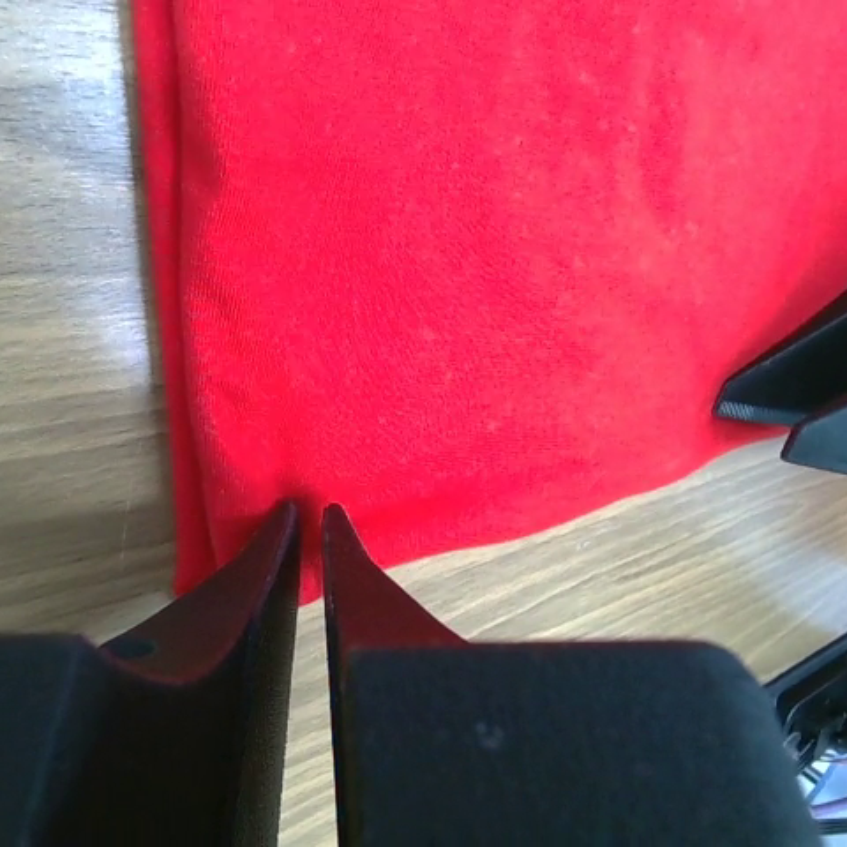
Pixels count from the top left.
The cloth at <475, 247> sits 70 millimetres from the gripper's fingertips.
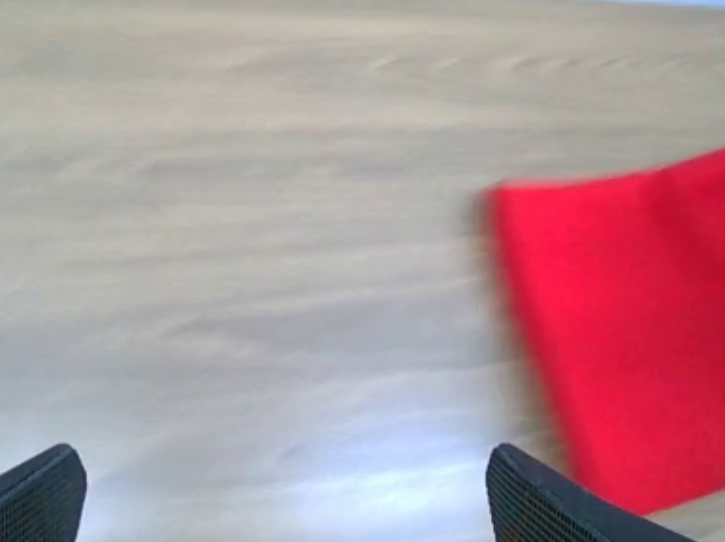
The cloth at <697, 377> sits 380 millimetres from the gripper's fingertips.
